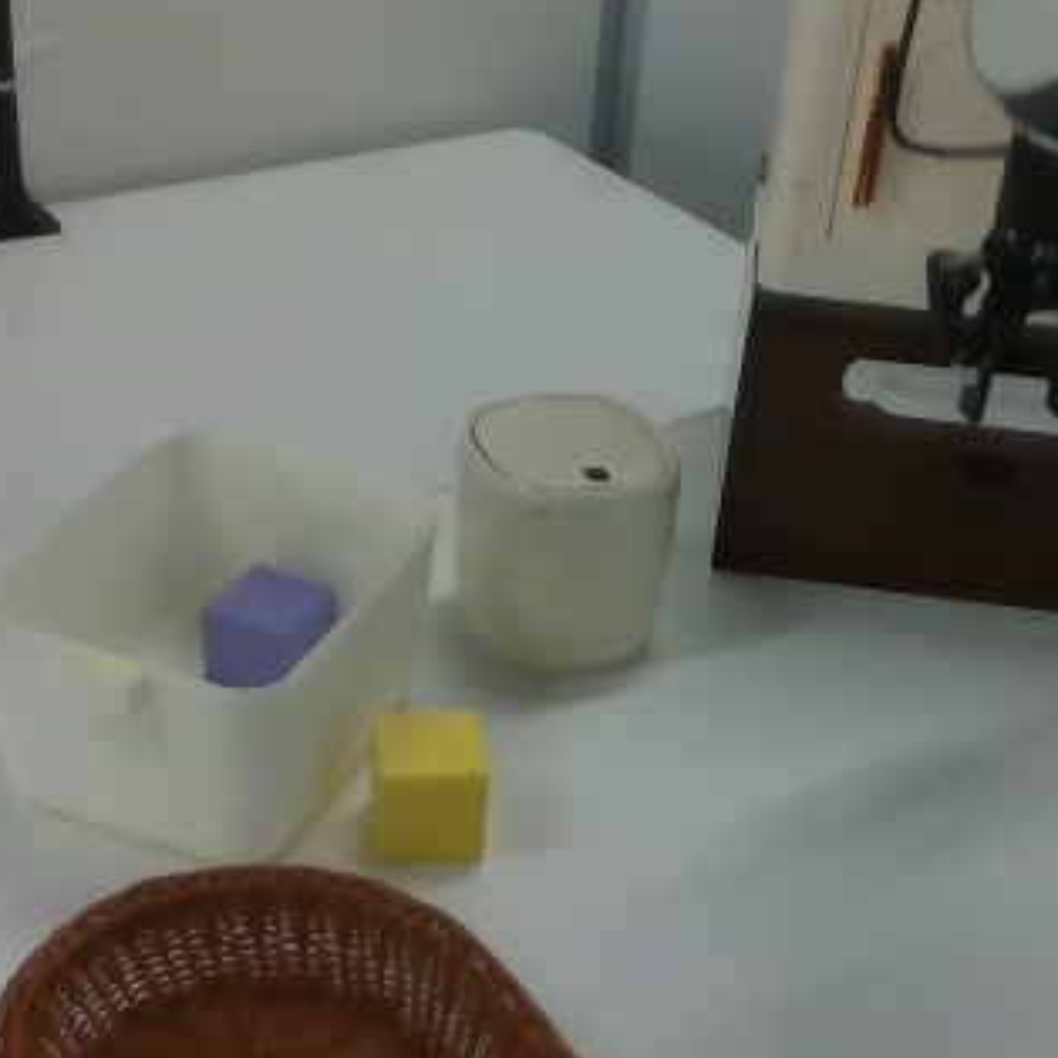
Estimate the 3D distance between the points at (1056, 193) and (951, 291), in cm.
7.8
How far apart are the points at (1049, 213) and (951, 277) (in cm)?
6.3
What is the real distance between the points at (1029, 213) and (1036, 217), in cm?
0.4
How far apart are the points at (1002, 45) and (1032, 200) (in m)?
0.178
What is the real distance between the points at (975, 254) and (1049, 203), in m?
0.056
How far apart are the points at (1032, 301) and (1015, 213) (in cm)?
5.5
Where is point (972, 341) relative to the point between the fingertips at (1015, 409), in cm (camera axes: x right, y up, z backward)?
-3.5, 3.3, 4.6
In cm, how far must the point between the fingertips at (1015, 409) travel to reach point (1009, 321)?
7.6
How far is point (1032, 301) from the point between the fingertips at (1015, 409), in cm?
8.5
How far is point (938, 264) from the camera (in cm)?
113.6
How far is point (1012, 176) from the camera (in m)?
1.105
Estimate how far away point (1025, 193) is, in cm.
109.8
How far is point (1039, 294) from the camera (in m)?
1.135
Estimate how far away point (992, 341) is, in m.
1.157
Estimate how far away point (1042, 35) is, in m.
0.907
